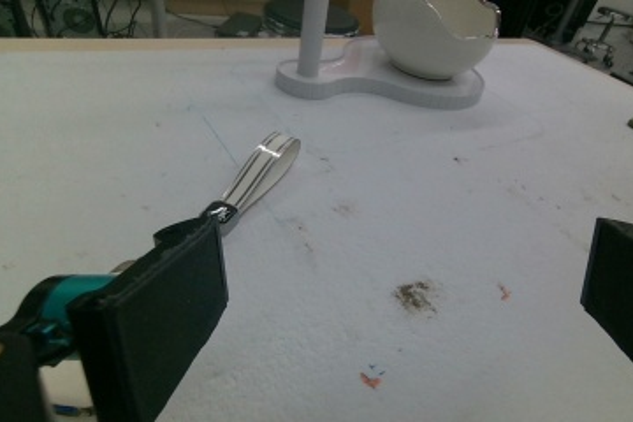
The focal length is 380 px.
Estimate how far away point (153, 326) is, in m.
0.064
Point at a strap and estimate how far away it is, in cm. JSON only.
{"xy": [261, 167], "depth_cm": 23.2}
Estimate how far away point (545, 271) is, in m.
0.239
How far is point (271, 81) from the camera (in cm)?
36.1
